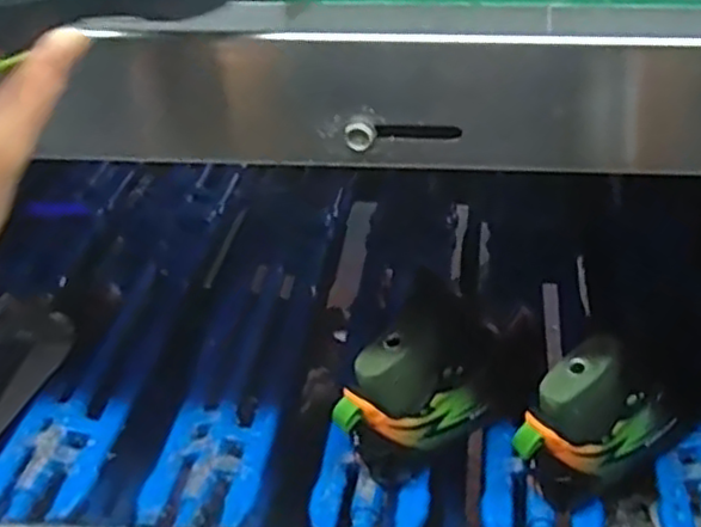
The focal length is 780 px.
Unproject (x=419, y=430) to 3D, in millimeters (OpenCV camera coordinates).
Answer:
(58, 134, 645)

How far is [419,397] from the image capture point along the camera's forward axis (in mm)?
638

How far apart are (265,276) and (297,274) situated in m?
0.04

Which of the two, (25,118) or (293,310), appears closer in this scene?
(25,118)

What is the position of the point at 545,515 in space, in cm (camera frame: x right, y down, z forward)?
(15.8, 20.1, 63.3)

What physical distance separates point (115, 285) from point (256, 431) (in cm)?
25.8

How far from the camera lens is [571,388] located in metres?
0.58

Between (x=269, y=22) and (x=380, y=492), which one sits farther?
(x=380, y=492)

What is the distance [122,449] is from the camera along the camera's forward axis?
30.00 inches

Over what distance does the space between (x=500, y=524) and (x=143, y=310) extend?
0.45m

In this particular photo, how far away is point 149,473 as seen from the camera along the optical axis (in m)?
0.72

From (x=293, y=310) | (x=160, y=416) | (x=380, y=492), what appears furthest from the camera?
(x=293, y=310)

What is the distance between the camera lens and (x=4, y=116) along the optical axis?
29.8cm

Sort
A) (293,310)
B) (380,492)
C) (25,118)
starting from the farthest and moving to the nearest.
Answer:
1. (293,310)
2. (380,492)
3. (25,118)

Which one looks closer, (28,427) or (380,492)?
(380,492)

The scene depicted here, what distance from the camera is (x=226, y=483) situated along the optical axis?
2.290 ft

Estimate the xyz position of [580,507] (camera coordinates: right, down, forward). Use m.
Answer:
(0.189, 0.197, 0.638)

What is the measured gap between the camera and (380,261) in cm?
92.4

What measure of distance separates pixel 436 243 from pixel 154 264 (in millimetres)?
324

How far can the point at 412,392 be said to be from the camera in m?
0.63

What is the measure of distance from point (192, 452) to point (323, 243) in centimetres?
29.9

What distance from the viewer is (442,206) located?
0.93 meters

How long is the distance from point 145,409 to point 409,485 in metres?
0.27
